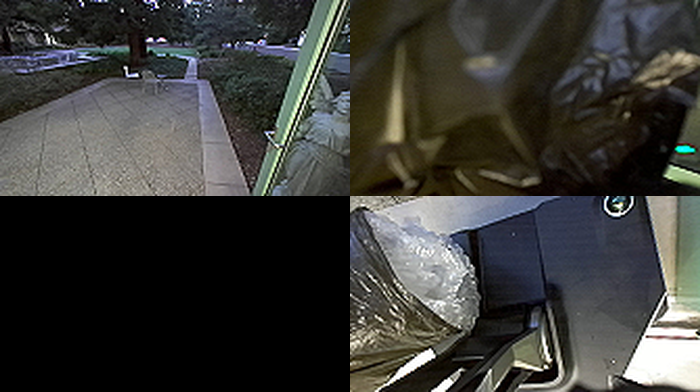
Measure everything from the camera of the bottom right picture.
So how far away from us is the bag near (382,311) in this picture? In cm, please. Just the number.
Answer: 23.2
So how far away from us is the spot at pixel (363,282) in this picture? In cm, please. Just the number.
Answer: 22.9
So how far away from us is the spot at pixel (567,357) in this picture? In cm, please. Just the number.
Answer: 40.5
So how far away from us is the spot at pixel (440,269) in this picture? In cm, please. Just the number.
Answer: 30.1
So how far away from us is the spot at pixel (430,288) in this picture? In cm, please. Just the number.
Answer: 28.7
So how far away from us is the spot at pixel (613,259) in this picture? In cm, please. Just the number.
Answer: 38.1
